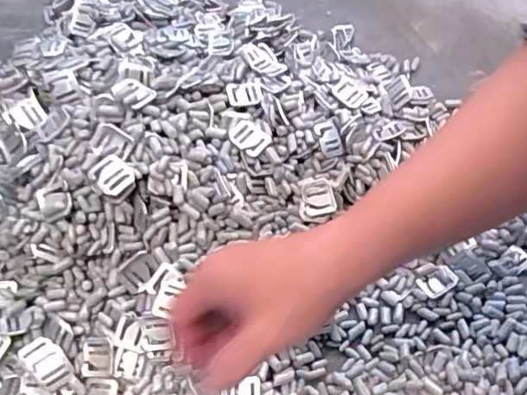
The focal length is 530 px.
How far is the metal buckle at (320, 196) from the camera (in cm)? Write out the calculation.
Endpoints: (318, 178), (318, 218)
Real size: about 3.9 cm
Apparent size = 218 - 178 = 40 px
Depth = focal length * real size / apparent size = 530 * 3.9 / 40 = 51.7 cm
